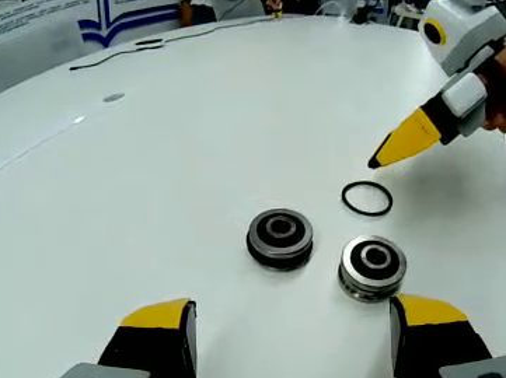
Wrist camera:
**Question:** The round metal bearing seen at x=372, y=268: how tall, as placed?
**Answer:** roughly 2.1 centimetres

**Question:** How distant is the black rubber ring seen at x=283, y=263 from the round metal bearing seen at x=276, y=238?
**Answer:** roughly 1.7 centimetres

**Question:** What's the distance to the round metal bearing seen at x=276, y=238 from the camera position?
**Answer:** roughly 18.1 centimetres

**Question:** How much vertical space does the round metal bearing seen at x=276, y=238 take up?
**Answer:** roughly 2.1 centimetres

